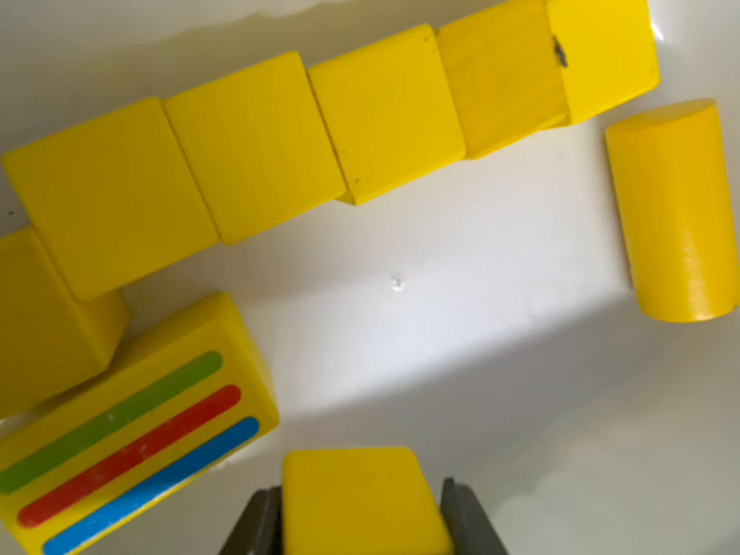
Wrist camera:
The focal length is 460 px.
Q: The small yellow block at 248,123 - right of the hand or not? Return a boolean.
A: false
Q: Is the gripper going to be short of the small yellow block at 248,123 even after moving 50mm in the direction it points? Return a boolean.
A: false
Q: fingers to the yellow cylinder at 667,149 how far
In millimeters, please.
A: 127
